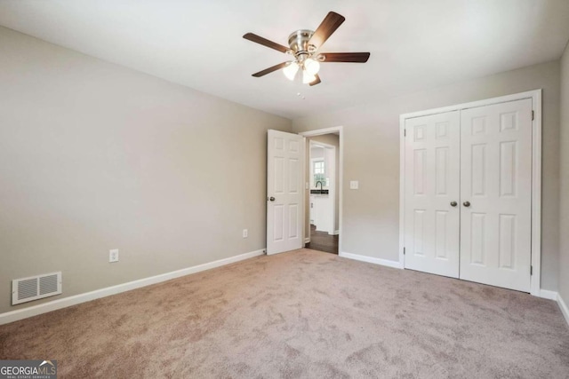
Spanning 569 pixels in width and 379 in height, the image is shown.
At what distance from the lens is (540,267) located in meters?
2.47

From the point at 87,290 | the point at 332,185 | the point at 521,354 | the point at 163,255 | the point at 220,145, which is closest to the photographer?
the point at 521,354

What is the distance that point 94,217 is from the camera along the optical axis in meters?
2.39

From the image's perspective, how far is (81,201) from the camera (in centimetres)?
231

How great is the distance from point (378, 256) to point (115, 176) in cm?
339

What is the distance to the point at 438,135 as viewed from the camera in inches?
121

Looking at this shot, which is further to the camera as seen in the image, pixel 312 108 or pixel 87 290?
pixel 312 108

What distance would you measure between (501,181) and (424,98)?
131 centimetres

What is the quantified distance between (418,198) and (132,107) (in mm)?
3516

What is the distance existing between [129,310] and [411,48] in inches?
133

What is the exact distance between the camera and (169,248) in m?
2.93

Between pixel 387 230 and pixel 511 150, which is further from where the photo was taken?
pixel 387 230

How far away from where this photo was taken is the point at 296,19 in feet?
6.02

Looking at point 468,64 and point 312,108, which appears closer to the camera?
point 468,64

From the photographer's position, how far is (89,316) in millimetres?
2068

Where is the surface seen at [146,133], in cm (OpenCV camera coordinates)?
(-151, -61, 273)

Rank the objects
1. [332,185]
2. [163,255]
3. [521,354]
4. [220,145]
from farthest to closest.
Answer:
1. [332,185]
2. [220,145]
3. [163,255]
4. [521,354]

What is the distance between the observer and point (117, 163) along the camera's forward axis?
2527 mm

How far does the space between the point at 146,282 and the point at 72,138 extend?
160 cm

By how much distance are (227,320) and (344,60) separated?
2.27m

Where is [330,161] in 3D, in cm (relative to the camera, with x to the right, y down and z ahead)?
(110, -66, 602)

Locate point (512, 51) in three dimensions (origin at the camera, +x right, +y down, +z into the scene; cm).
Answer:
(204, -124, 224)

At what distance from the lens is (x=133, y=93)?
8.68 ft
